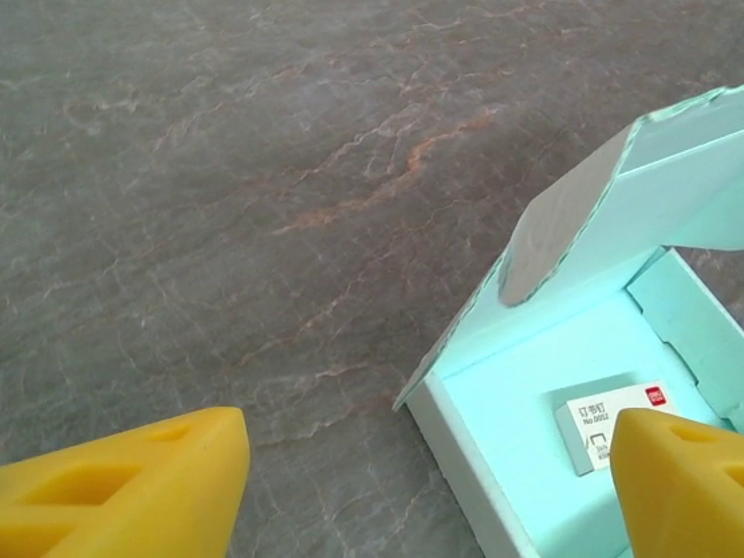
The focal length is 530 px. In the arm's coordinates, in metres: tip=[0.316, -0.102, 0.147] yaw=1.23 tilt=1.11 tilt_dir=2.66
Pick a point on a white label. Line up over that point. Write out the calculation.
White label: pixel (597, 421)
Spot straight below the gripper: (338, 535)
Offset right in the picture ≈ 0.109 m
Offset up in the picture ≈ 0.046 m
Picture right, in the arm's axes = (cos(yaw), sin(yaw)) = (cos(1.23), sin(1.23)) = (0.334, 0.942)
Picture up, in the arm's axes = (-sin(yaw), cos(yaw)) = (-0.942, 0.334)
Move = offset right * picture right + offset up * picture up = 0.109 * (0.334, 0.942) + 0.046 * (-0.942, 0.334) = (-0.007, 0.118) m
New position = tip + move = (0.316, -0.102) + (-0.007, 0.118) = (0.309, 0.016) m
Length of the move = sqrt((-0.007)^2 + 0.118^2) = 0.118 m
Lined up before the move (within 0.02 m)? 0.118 >= 0.02, so no
